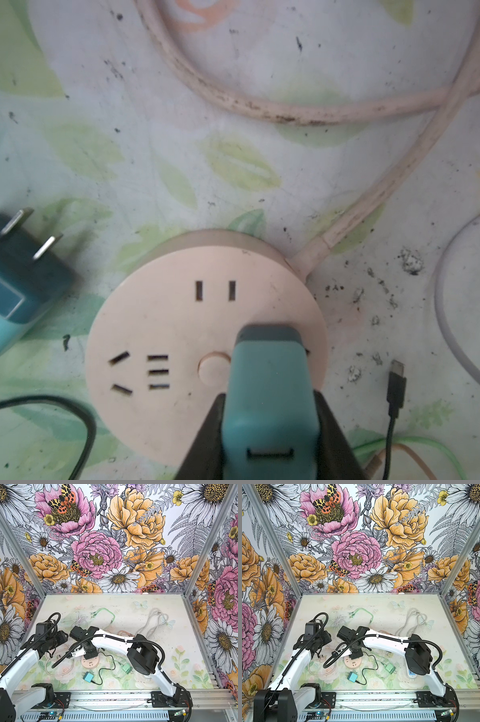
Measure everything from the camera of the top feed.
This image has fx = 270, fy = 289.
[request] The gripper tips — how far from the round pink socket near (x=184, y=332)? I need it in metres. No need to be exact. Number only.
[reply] 0.04
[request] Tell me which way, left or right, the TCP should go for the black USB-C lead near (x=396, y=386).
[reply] right
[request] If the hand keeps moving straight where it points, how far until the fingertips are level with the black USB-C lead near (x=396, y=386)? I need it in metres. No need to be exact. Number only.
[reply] 0.05
